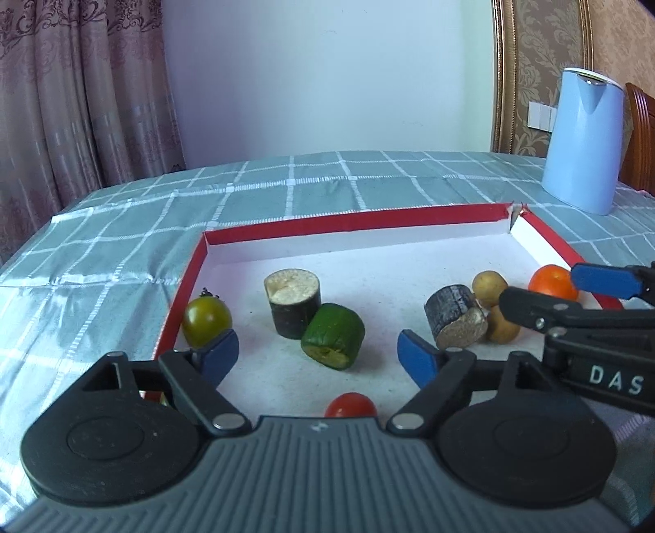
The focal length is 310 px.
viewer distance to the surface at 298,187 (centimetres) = 42
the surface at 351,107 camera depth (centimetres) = 98
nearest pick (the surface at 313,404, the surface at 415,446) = surface at 415,446
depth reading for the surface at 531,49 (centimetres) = 62
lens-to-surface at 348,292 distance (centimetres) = 23
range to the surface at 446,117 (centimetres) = 92
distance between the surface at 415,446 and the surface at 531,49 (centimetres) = 113
